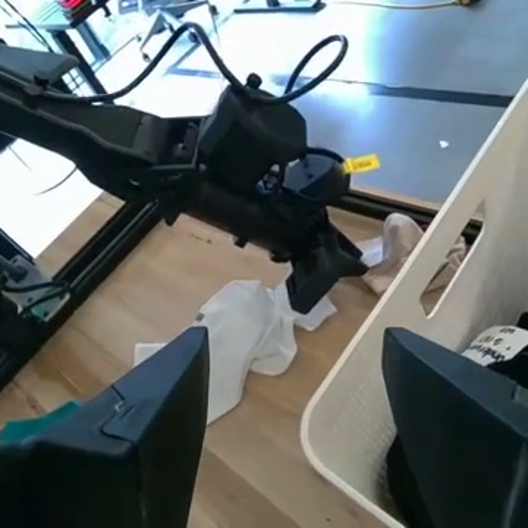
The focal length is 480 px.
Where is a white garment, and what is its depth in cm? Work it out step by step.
Position in the image: (247, 316)
Opposite edges: (208, 302), (279, 373)
Size in pixels = sqrt((279 - 208)^2 + (373 - 302)^2) = 100 px
Actual size ≈ 10.6 cm
Depth = focal length * actual size / size in pixels = 480 * 10.6 / 100 = 50.9 cm
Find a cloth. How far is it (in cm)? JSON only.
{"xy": [387, 250], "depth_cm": 50.0}
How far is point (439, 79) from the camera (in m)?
2.098
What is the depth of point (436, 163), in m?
1.795
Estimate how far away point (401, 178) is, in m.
1.816
